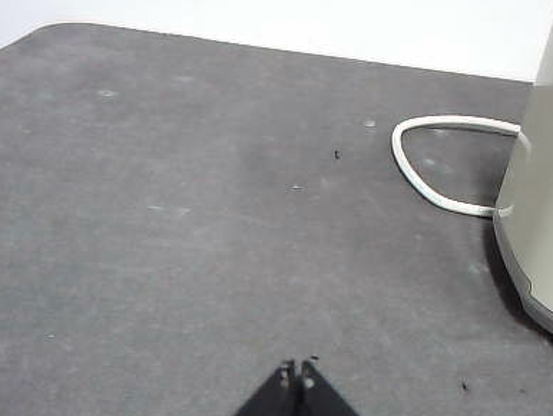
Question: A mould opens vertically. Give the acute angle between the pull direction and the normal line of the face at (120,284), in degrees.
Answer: 0°

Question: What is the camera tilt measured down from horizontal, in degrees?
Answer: 29°

